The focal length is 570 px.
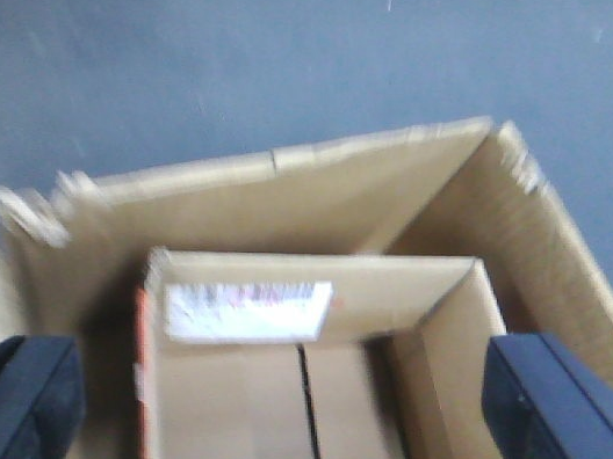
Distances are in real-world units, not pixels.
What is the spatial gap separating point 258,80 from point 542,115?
1.094 ft

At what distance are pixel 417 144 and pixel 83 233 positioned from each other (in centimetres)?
18.4

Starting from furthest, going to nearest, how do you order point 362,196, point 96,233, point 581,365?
point 362,196, point 96,233, point 581,365

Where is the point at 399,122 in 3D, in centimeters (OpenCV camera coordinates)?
(9.8, -11.3, 60.7)

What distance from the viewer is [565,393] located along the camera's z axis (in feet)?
0.274

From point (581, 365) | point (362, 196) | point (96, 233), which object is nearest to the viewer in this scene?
point (581, 365)

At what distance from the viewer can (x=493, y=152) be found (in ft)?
1.255

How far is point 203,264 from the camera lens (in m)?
0.287

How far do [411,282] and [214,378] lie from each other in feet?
0.478

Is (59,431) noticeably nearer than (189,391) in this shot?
Yes

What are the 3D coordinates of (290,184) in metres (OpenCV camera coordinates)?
(-0.008, -0.023, 0.294)

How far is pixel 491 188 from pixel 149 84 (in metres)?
0.335

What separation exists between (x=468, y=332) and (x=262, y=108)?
31.2cm

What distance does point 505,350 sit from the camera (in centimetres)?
9.3

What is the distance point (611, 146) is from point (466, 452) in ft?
1.577

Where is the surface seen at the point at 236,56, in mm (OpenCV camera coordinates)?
(-72, -179, 585)

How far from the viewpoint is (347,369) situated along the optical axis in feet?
1.403

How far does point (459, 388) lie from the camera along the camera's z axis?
34.9 cm

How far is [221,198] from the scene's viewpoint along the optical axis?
27.4 centimetres

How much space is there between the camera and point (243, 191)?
0.912 feet

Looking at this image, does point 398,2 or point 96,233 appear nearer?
point 96,233

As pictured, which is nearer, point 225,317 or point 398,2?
point 225,317

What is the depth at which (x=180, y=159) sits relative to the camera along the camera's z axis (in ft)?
1.586
